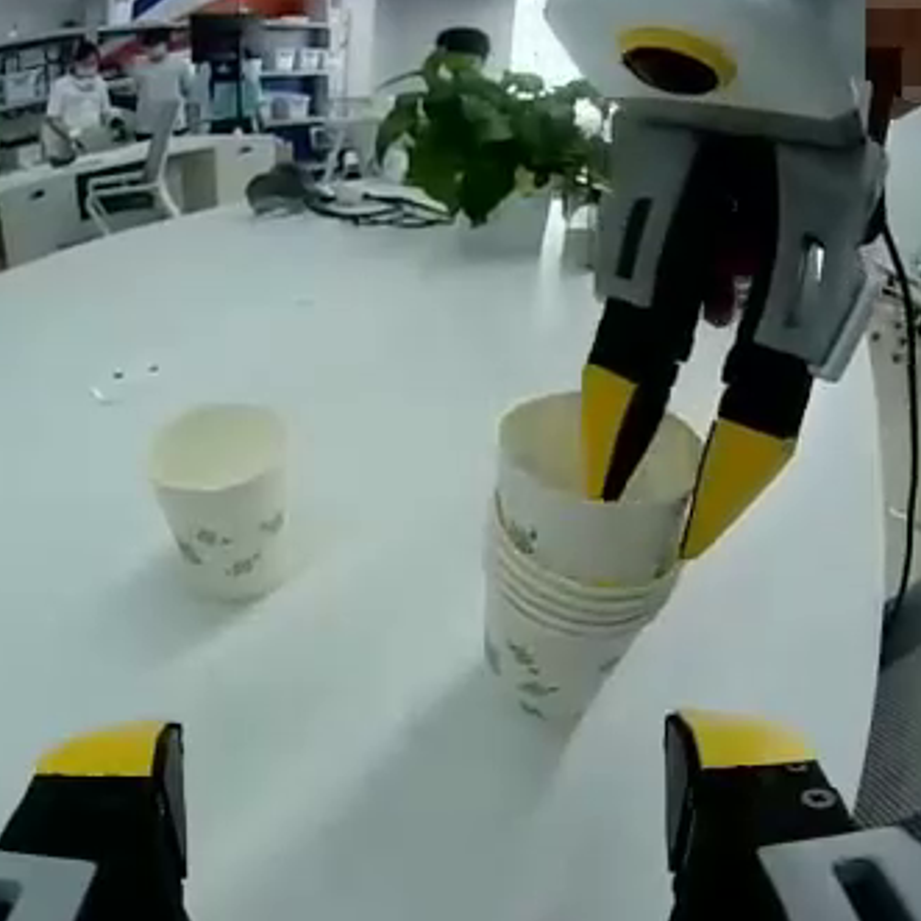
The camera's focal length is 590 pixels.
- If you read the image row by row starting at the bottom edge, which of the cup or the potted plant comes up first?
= the cup
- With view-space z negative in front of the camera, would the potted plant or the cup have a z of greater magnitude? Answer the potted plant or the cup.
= the potted plant
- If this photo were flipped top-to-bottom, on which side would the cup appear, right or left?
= left
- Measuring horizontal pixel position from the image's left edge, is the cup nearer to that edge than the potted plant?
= yes
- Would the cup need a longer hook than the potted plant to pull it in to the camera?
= no
